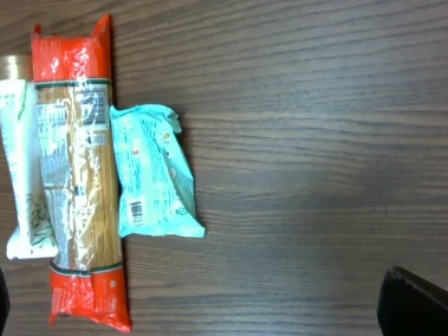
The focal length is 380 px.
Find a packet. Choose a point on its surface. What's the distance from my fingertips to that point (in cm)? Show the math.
Where the fingertips would meet: at (190, 287), depth ≈ 9.5 cm
Packet: at (156, 205), depth ≈ 35.6 cm
Ahead = object depth − fingertip depth = 35.6 − 9.5 = 26.1 cm
Right of the fingertips ≈ -3.2 cm
Down from the fingertips ≈ 2.0 cm
Straight-line distance = √(ahead² + right² + down²) = √(26.1² + (-3.2)² + 2.0²) = 26.4 cm
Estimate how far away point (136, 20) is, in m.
0.387
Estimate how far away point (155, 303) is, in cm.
38.5
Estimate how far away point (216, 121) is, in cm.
36.4
